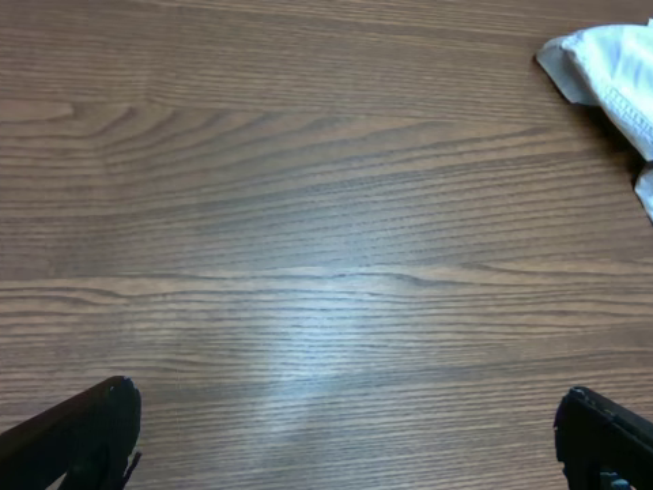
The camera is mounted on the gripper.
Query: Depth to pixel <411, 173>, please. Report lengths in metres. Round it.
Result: 0.34 metres
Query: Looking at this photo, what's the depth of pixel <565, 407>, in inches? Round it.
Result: 4 inches
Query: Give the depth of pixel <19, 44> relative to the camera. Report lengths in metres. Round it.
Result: 0.31 metres
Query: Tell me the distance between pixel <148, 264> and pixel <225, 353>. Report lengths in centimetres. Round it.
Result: 7 centimetres
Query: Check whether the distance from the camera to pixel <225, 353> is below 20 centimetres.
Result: no
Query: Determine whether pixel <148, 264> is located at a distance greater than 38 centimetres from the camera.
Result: no
